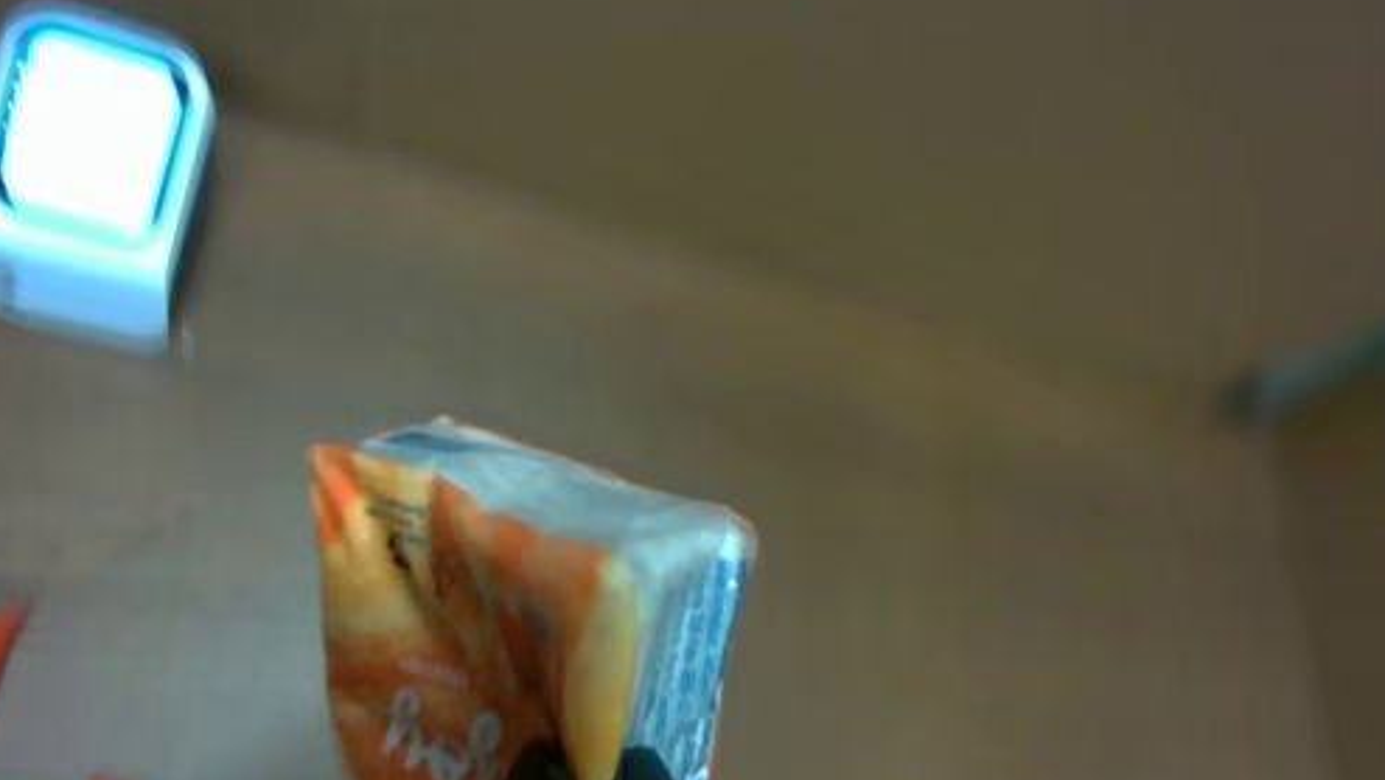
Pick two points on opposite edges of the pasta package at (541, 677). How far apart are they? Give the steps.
Actual span: about 4.6 cm
Endpoints: (330, 695), (724, 663)
Span in pixels = sqrt((724 - 330)^2 + (695 - 663)^2) = 395 px
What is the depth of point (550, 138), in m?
0.543
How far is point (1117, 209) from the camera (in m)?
0.530
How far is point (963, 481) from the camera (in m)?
0.576
